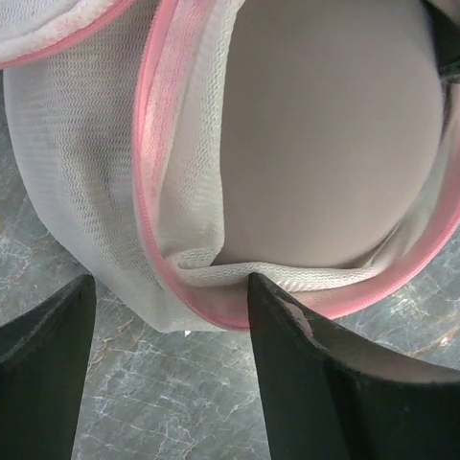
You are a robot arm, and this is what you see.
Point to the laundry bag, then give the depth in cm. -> (80, 172), 12.9cm
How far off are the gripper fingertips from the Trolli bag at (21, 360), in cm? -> I can't tell, because I don't see any Trolli bag.
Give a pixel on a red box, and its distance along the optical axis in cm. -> I don't see any red box in this image.
